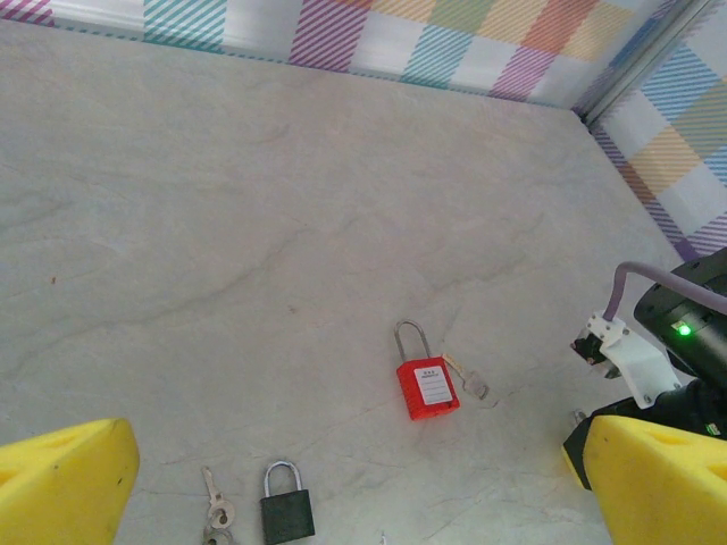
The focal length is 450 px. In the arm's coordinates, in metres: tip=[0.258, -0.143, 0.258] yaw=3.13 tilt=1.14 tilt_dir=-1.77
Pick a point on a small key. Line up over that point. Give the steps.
Small key: pixel (468, 375)
Going straight down, the gripper lands: below the picture
Gap right in the picture ~ 0.200 m
Gap up in the picture ~ 0.146 m
Picture right, in the arm's axes = (cos(yaw), sin(yaw)) = (cos(3.13), sin(3.13)) = (-1.000, 0.012)
Picture up, in the arm's axes = (-sin(yaw), cos(yaw)) = (-0.012, -1.000)
Move = gap right * picture right + gap up * picture up = 0.200 * (-1.000, 0.012) + 0.146 * (-0.012, -1.000) = (-0.202, -0.144) m
Target = tip + move = (0.258, -0.143) + (-0.202, -0.144) = (0.056, -0.287) m
Distance to move = sqrt((-0.202)**2 + (-0.144)**2) = 0.248 m
Lined up already (within 0.02 m)? 0.248 >= 0.02, so no
